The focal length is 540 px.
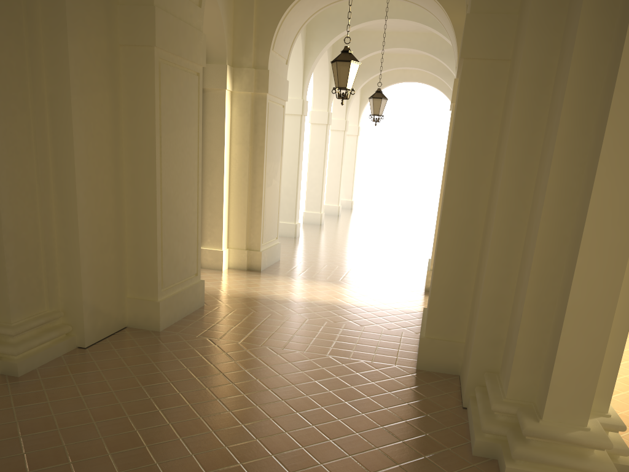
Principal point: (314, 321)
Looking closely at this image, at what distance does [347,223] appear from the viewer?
2134cm

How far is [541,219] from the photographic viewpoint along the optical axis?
14.4ft

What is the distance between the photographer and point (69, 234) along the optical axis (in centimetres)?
624

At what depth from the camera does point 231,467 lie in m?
4.38

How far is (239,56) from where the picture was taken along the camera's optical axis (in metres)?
10.5

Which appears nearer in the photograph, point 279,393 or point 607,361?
point 607,361

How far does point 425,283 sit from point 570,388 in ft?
24.3

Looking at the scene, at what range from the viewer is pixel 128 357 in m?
6.44

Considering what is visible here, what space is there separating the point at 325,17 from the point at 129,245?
10.9m

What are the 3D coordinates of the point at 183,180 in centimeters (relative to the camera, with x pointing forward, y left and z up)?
(761, 186, 200)

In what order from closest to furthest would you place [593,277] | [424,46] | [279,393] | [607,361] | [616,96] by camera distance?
[616,96]
[593,277]
[607,361]
[279,393]
[424,46]

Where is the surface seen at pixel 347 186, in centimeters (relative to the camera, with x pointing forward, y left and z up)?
(2718, -169, 684)

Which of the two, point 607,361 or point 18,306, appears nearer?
point 607,361

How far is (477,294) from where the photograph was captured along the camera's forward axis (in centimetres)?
583

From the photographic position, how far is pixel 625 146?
3.82 metres

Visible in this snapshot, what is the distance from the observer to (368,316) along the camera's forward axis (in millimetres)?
8868

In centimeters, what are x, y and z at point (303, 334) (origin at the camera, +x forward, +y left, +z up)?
(777, 16, -18)

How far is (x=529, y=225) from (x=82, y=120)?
16.0ft

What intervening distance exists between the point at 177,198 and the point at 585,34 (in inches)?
208

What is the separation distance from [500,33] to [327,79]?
46.6ft

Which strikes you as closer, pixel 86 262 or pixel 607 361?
pixel 607 361

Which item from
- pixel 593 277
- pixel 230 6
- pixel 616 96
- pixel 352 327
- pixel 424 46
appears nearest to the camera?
pixel 616 96

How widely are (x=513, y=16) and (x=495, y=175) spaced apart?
1604 millimetres
